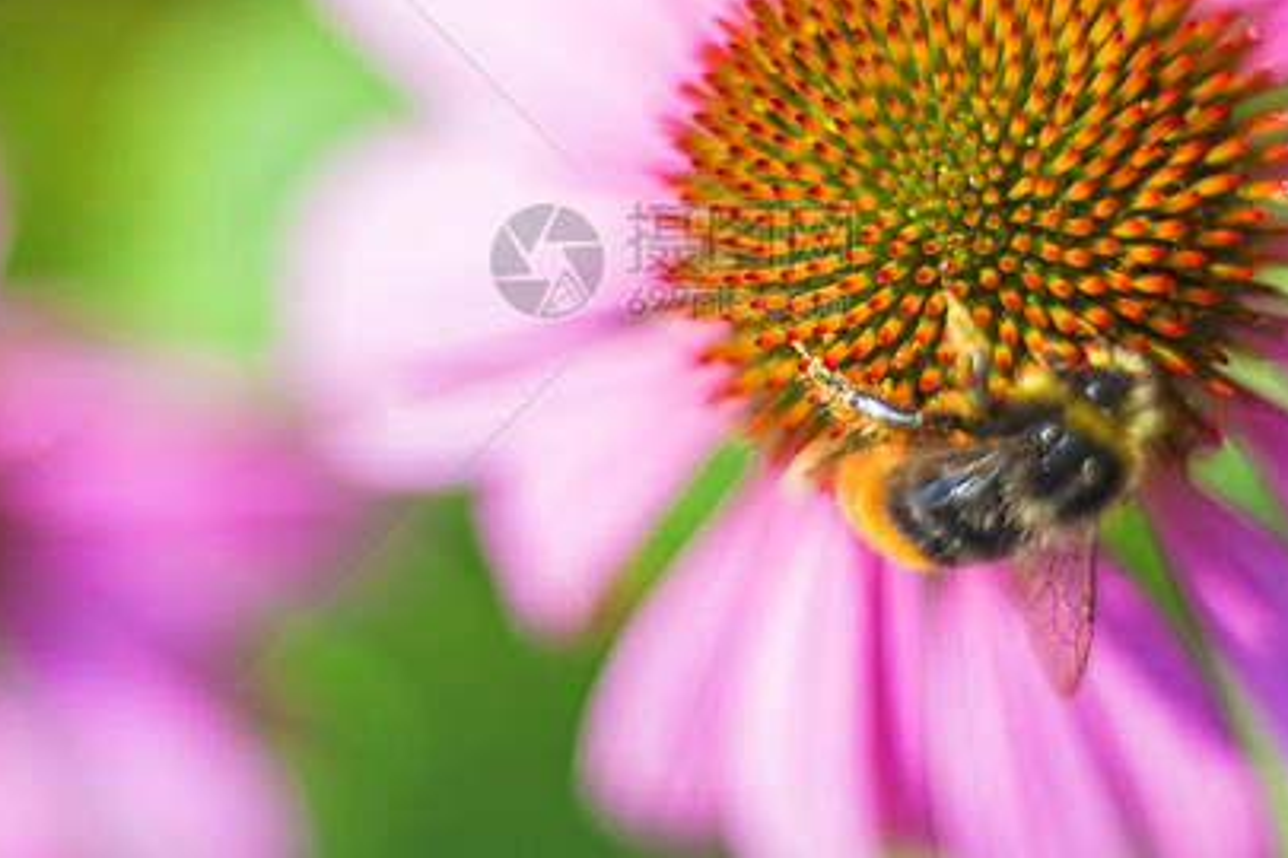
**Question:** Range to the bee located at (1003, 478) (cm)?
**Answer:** Approximately 15.5 centimeters.

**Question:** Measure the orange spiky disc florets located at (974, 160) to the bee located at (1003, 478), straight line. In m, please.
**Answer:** Estimated: 0.017 meters.

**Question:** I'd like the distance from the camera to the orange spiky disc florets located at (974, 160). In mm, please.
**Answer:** 160 millimeters or so.

